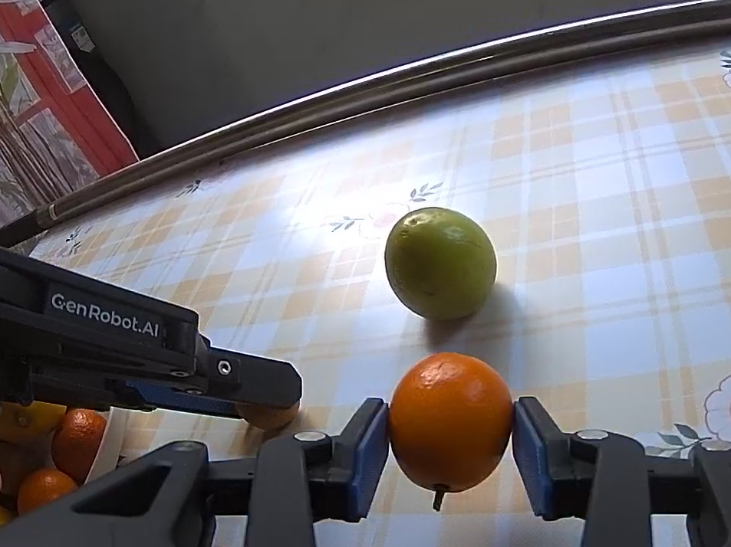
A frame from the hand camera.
- Does the green round fruit stretch wider than 20 millimetres? Return a boolean.
- True
- Looking at this photo, is the orange at pixel (x=452, y=408) or the green round fruit farther from where the picture was taken?
- It would be the green round fruit.
- Please work out how wide the orange at pixel (x=452, y=408) is.
- It's about 30 millimetres across.
